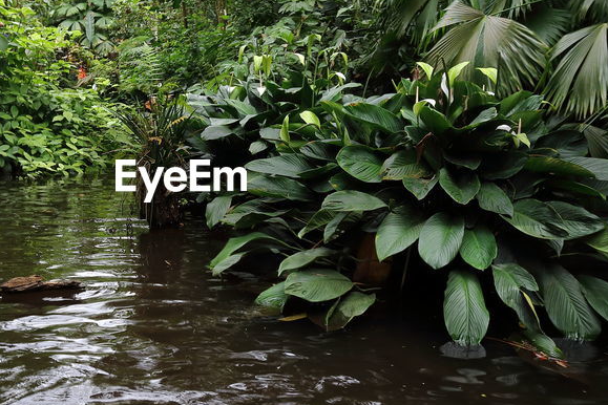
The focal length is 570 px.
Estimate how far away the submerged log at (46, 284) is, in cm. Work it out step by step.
Edges: (0, 286), (80, 282)
Actual size ~ 37.3 cm
Apparent size = sqrt((80 - 0)**2 + (286 - 282)**2) = 80 px
Depth = focal length * actual size / apparent size = 570 * 37.3 / 80 = 265.8 cm
